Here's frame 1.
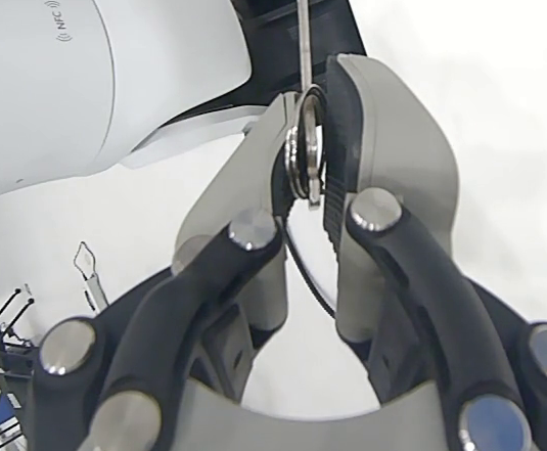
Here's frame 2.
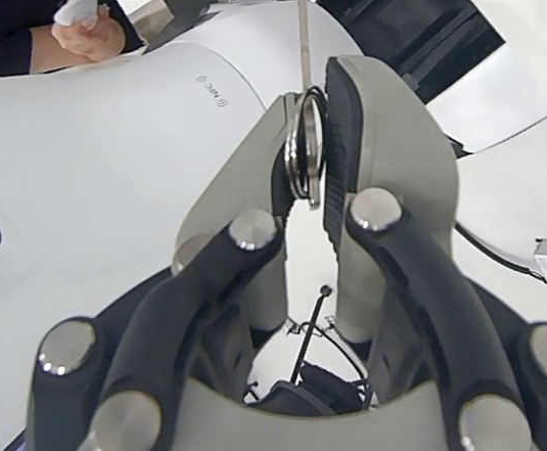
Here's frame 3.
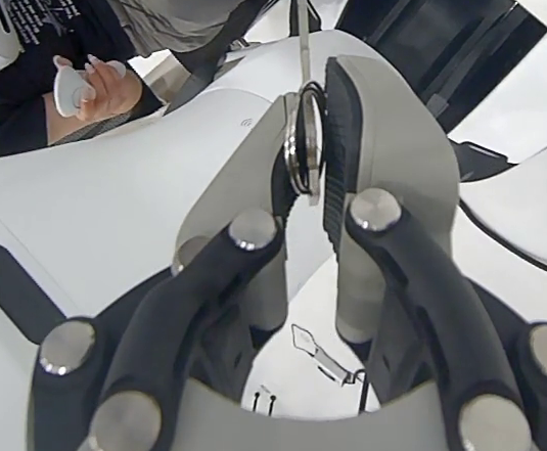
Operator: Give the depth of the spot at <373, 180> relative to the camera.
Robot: 9.2 centimetres
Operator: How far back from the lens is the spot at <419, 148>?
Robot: 8.1 centimetres
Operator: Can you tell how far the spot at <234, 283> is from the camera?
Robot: 8.2 centimetres
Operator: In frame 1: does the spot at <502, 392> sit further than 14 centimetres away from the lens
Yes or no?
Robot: no
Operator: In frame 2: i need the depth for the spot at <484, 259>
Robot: 166.3 centimetres
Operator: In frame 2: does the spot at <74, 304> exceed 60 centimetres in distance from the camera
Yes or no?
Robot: no
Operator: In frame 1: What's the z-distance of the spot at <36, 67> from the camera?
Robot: 38.6 centimetres
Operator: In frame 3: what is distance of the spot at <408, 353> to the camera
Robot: 7.9 centimetres
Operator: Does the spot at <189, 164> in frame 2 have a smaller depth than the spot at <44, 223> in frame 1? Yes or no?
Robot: yes
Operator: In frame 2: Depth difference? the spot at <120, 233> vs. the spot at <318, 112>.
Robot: 26.3 centimetres
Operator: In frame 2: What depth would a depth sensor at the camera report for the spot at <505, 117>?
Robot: 80.4 centimetres
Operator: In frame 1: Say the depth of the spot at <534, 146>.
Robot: 34.7 centimetres
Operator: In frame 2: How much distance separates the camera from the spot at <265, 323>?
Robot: 9.5 centimetres
